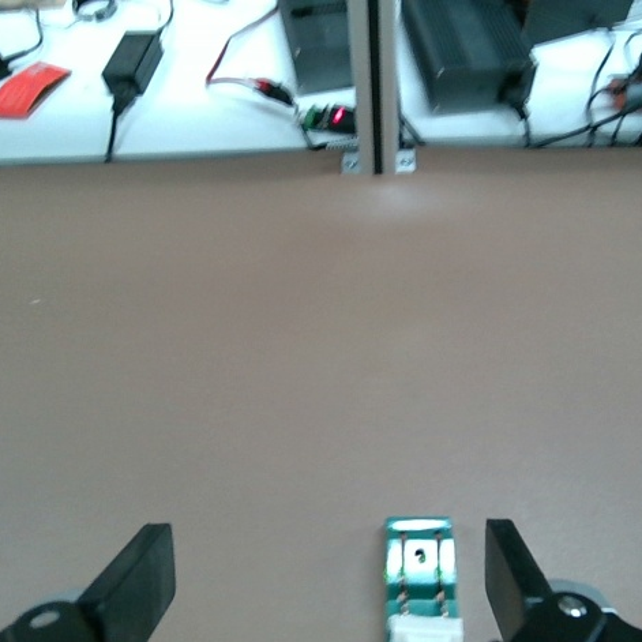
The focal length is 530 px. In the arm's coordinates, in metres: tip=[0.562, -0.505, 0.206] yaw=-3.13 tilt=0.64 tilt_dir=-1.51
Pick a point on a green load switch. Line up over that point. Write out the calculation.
Green load switch: at (419, 577)
Where the gripper would land: (364, 596)
Error right in the image ≈ 0.034 m
Error up in the image ≈ 0.006 m
Image right, in the arm's axes = (cos(yaw), sin(yaw)) = (cos(-3.13), sin(-3.13)) = (-1.000, -0.012)
Image up, in the arm's axes = (-sin(yaw), cos(yaw)) = (0.012, -1.000)
Move = error right * image right + error up * image up = 0.034 * (-1.000, -0.012) + 0.006 * (0.012, -1.000) = (-0.034, -0.006) m
New position = tip + move = (0.562, -0.505) + (-0.034, -0.006) = (0.528, -0.511) m
Distance to move = sqrt((-0.034)^2 + (-0.006)^2) = 0.035 m
Lined up before moving (within 0.02 m)? 0.035 >= 0.02, so no
